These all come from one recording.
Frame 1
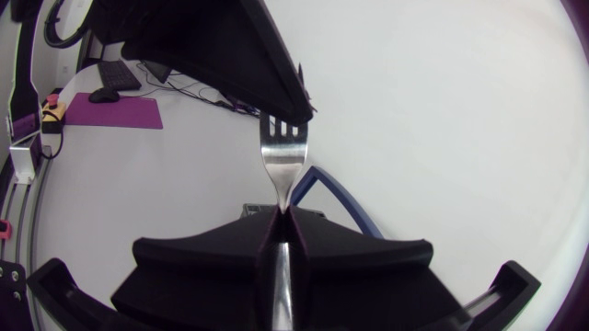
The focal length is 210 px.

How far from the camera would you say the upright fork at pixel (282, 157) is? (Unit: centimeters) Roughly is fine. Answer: 11
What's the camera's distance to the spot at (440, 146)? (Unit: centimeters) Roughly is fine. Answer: 53
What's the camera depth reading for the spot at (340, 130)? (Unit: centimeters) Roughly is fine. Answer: 79
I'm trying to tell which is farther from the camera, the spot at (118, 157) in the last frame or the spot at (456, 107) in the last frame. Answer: spot at (456, 107) in the last frame
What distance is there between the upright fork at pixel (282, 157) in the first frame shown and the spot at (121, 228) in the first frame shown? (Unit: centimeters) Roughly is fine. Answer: 33
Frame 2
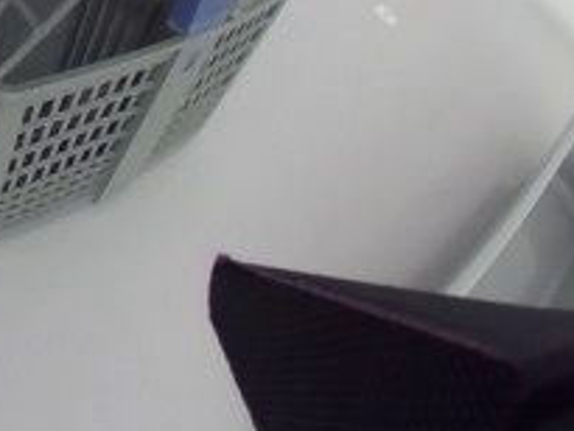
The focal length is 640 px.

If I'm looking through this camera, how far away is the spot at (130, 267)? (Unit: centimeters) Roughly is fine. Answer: 28
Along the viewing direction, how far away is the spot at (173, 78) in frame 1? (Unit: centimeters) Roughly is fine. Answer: 103
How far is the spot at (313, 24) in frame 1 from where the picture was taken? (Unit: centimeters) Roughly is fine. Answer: 89
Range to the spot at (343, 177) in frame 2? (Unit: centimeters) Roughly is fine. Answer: 37
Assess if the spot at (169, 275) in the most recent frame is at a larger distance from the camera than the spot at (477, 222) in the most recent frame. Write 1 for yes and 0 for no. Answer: 0
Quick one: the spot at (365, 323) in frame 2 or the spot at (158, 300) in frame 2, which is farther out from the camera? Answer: spot at (158, 300) in frame 2
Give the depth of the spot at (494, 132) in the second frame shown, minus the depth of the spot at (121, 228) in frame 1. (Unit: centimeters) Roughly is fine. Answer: 23
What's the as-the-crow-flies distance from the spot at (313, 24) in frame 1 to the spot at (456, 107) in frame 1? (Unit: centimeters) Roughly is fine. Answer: 76
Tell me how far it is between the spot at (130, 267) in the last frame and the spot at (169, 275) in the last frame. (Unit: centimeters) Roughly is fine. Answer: 2
